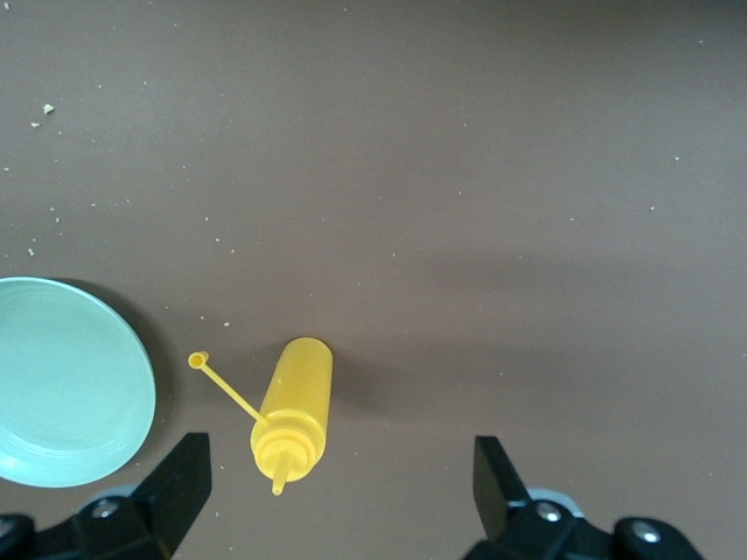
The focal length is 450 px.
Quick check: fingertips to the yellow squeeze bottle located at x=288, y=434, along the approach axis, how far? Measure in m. 0.108
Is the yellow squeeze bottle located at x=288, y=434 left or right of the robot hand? left
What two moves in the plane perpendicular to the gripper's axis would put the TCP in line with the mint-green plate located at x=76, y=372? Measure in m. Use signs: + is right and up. (-0.262, -0.052)
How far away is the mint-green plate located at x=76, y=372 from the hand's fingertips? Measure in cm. 36.3
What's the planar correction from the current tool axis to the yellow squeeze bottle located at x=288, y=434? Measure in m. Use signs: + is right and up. (-0.042, -0.046)
